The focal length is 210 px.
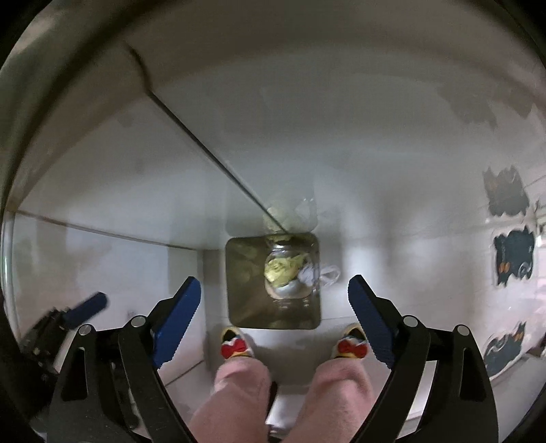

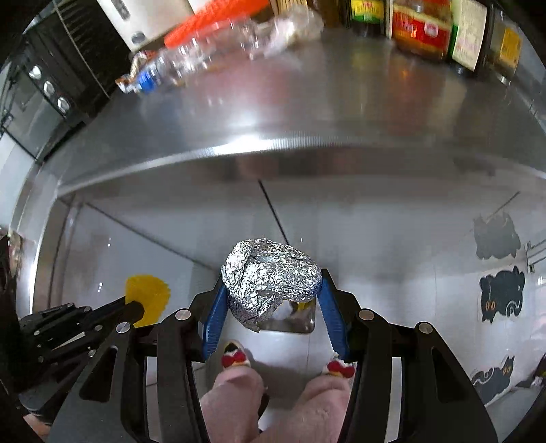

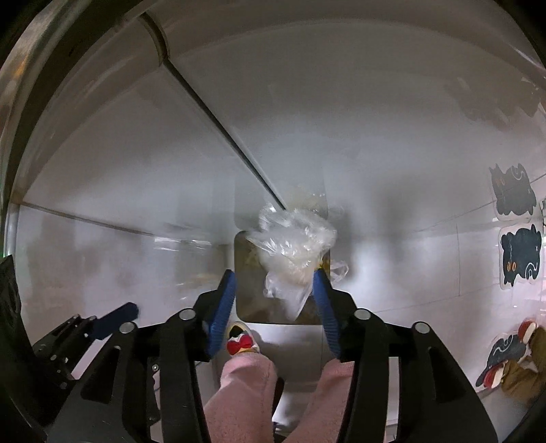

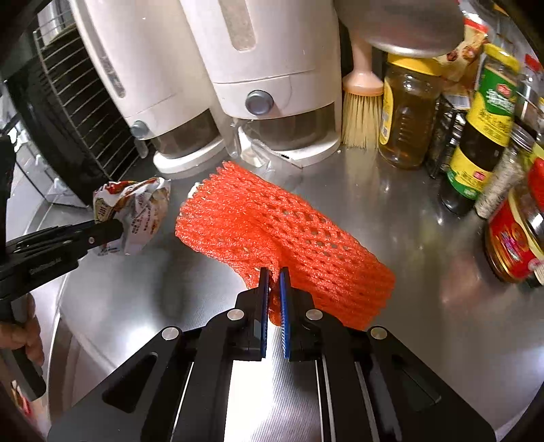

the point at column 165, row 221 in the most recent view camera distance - 23.8cm
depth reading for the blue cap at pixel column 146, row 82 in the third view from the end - 17.9cm
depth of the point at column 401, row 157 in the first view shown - 11.1cm
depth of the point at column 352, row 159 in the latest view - 23.7cm
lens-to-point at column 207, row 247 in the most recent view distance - 12.2cm
